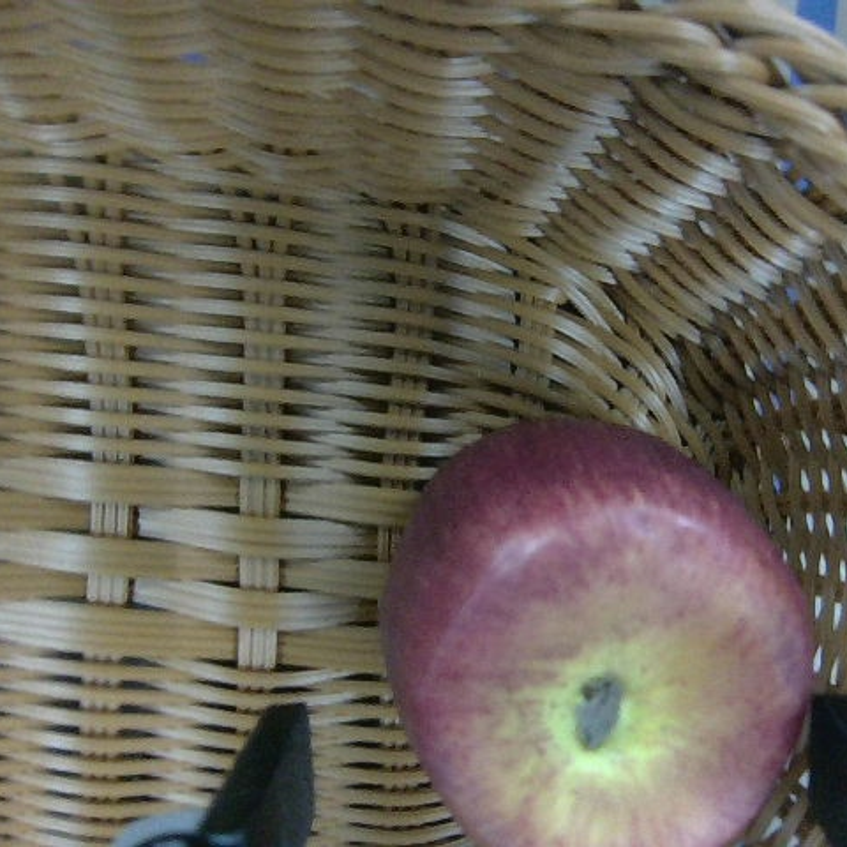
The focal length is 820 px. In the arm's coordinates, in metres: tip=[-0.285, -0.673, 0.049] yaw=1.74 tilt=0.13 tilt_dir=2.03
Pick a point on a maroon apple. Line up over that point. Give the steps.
Maroon apple: at (599, 625)
Where the gripper would land: (554, 718)
Gap right in the image ≈ 0.001 m
Gap up in the image ≈ 0.029 m
Image right, in the arm's axes = (cos(yaw), sin(yaw)) = (cos(1.74), sin(1.74)) = (-0.168, 0.986)
Image up, in the arm's axes = (-sin(yaw), cos(yaw)) = (-0.986, -0.168)
Move = gap right × image right + gap up × image up = 0.001 × (-0.168, 0.986) + 0.029 × (-0.986, -0.168) = (-0.029, -0.004) m
New position = tip + move = (-0.285, -0.673) + (-0.029, -0.004) = (-0.314, -0.677) m
Length of the move = √((-0.029)² + (-0.004)²) = 0.029 m
Already lined up (within 0.02 m)? 0.029 ≥ 0.02, so no
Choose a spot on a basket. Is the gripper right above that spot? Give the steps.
Basket: at (262, 254)
Where the gripper would land: (554, 718)
Gap right in the image ≈ -0.057 m
Gap up in the image ≈ 0.095 m
Image right, in the arm's axes = (cos(yaw), sin(yaw)) = (cos(1.74), sin(1.74)) = (-0.168, 0.986)
Image up, in the arm's axes = (-sin(yaw), cos(yaw)) = (-0.986, -0.168)
Move = gap right × image right + gap up × image up = -0.057 × (-0.168, 0.986) + 0.095 × (-0.986, -0.168) = (-0.084, -0.072) m
New position = tip + move = (-0.285, -0.673) + (-0.084, -0.072) = (-0.369, -0.745) m
Length of the move = √((-0.084)² + (-0.072)²) = 0.111 m
Lined up (within 0.02 m)? 0.111 ≥ 0.02, so no
